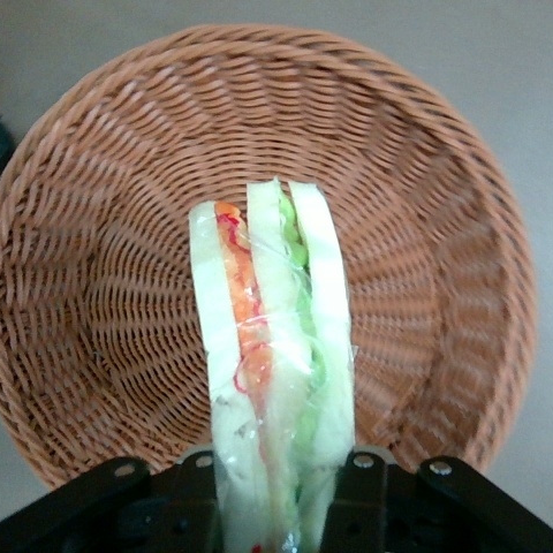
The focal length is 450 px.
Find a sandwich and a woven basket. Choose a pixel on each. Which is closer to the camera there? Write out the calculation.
Sandwich: pixel (267, 271), depth ≈ 14.9 cm
Woven basket: pixel (203, 112), depth ≈ 24.9 cm
Compare the depths: 14.9 < 24.9
Answer: sandwich
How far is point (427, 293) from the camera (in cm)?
26.8
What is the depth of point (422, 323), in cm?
27.0
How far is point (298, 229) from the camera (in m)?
0.164
